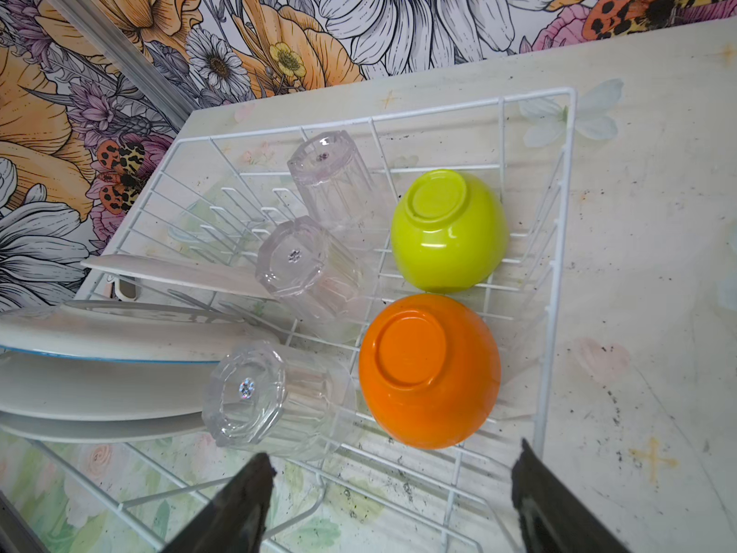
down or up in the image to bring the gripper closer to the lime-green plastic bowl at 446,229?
up

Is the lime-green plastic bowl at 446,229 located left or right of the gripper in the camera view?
right

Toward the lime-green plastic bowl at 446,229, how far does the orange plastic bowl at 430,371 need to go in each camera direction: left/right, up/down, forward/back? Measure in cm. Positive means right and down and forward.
[1.8, -9.6, 4.0]

